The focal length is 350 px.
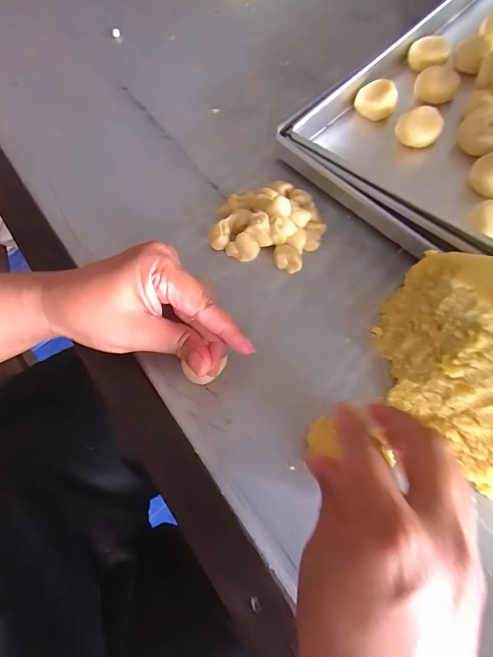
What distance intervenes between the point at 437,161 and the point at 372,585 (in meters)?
0.349

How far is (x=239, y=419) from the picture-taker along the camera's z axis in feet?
0.897

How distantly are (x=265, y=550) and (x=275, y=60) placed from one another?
0.506 metres

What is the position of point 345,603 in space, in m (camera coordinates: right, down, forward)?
(0.041, 0.113, 0.146)

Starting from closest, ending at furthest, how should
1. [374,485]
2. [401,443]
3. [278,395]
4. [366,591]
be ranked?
[366,591] → [374,485] → [401,443] → [278,395]

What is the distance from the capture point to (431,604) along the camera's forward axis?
140 mm

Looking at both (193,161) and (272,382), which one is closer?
(272,382)

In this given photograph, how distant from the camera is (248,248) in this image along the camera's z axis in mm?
314

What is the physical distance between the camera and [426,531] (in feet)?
0.485

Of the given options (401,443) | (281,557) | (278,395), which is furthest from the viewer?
(278,395)

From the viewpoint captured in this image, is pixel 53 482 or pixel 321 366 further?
pixel 53 482

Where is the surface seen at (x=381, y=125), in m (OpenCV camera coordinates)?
(0.141, -0.212, 0.369)

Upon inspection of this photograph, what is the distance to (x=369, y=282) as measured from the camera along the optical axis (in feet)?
1.033

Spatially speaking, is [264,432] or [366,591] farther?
[264,432]

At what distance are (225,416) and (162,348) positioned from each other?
7.3 centimetres

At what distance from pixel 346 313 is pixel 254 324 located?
0.260 feet

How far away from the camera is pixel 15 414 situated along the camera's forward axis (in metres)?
0.370

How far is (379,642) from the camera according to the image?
0.134 m

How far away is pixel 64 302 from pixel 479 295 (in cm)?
24.3

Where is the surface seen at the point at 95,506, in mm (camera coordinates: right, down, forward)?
(-152, 179, 356)

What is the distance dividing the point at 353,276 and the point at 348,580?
23.4 cm

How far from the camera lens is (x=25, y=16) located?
0.483 meters

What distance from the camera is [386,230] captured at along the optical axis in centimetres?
32.4
